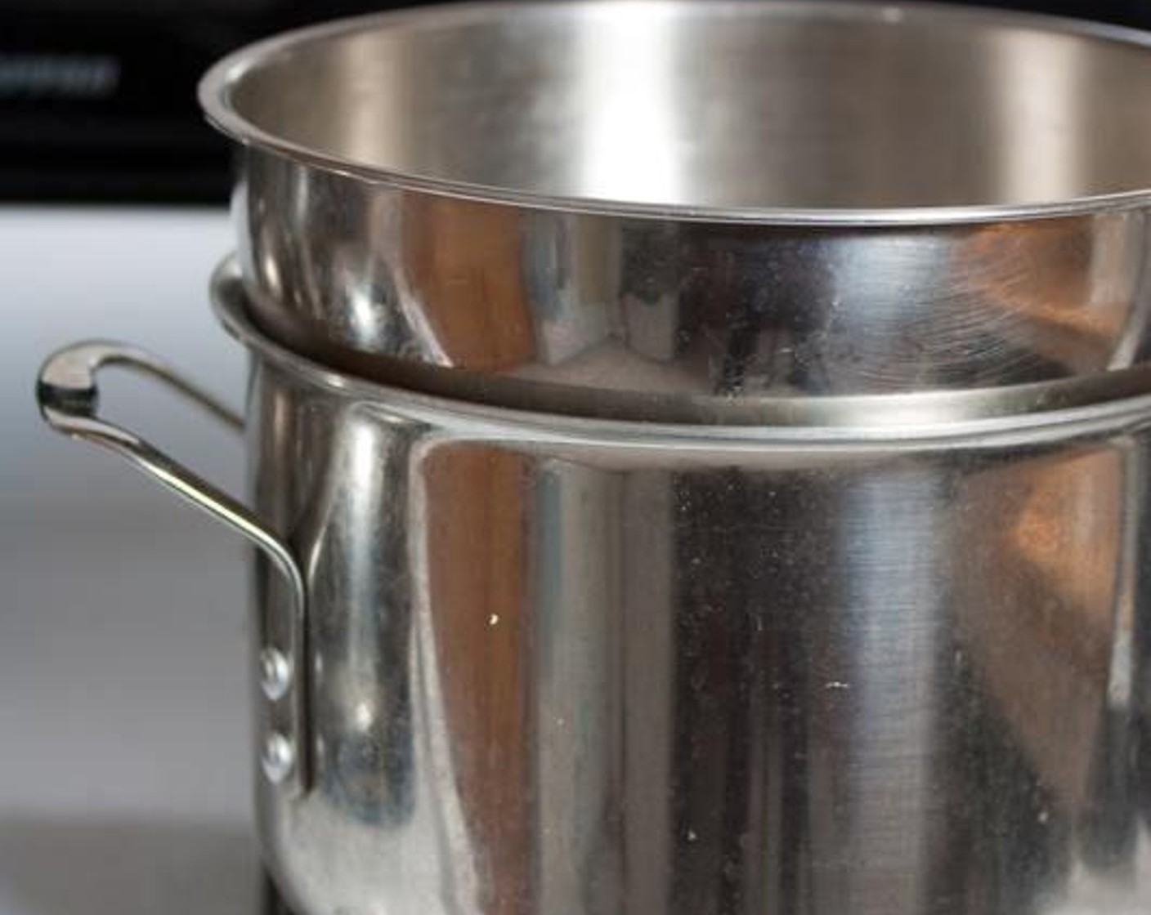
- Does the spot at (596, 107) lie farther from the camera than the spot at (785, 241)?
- yes
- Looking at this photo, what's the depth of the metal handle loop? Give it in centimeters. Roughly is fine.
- Looks like 72 cm.
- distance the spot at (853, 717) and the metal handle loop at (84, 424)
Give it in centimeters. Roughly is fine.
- 17 cm
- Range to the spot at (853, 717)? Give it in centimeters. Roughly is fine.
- Approximately 67 cm.
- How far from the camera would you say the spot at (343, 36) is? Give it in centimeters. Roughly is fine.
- Approximately 79 cm.
